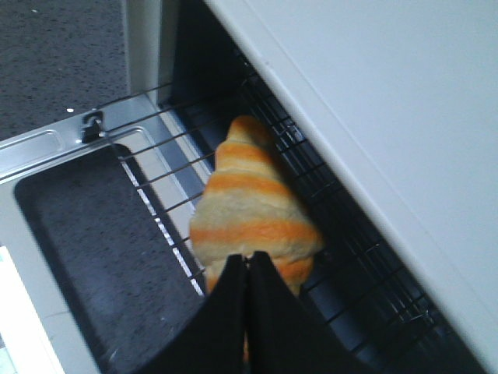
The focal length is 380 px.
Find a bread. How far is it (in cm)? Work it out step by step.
Location: (250, 212)
Opposite edges: (192, 243), (292, 192)
Size in the image = sqrt((292 - 192)**2 + (243 - 192)**2) = 112 px
True size ~ 6.6 cm
Depth = focal length * true size / size in the image = 380 * 6.6 / 112 = 22.4 cm
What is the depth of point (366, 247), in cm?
31.2
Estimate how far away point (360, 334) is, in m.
0.281
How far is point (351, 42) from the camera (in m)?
0.162
